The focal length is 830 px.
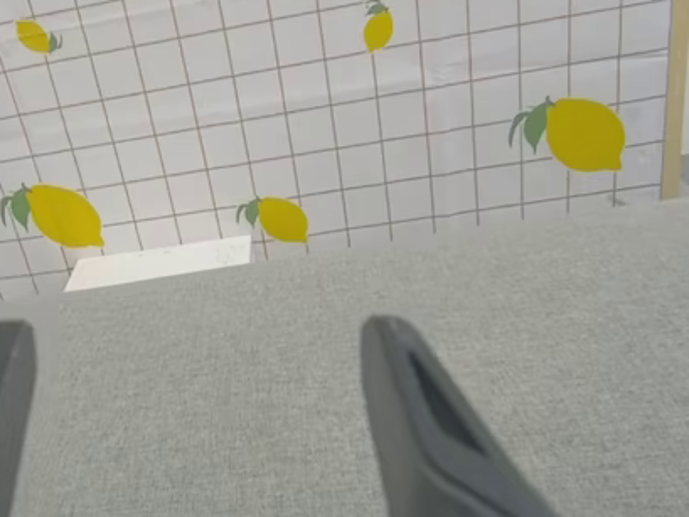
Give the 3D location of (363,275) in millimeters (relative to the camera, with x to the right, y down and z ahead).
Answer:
(7, 8, 420)

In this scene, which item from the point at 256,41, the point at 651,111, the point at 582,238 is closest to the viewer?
the point at 582,238

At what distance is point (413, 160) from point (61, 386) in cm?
65.3

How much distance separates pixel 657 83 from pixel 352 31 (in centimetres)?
32.0

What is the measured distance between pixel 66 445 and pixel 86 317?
11.2cm

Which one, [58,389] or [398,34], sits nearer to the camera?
[58,389]

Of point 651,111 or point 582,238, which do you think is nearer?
point 582,238

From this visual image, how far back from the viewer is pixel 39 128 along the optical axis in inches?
35.01

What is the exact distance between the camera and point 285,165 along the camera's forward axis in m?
0.941

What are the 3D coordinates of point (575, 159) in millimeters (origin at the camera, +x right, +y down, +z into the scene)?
(242, -108, 969)

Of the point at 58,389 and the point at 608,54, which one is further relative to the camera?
the point at 608,54

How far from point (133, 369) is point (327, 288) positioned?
0.352ft

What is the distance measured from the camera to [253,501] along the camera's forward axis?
0.279m

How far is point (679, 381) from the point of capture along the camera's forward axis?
1.035ft

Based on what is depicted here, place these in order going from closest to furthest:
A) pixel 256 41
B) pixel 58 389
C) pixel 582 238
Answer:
pixel 58 389, pixel 582 238, pixel 256 41

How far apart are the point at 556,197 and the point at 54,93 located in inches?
22.24

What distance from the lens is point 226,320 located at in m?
0.391

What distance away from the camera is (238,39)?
86.9cm

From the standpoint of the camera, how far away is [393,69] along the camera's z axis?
903mm

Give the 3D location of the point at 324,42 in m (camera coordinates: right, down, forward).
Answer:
(-0.025, -0.226, 0.881)

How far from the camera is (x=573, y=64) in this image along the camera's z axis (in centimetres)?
92.0

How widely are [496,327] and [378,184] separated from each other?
616mm

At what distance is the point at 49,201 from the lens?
0.931m
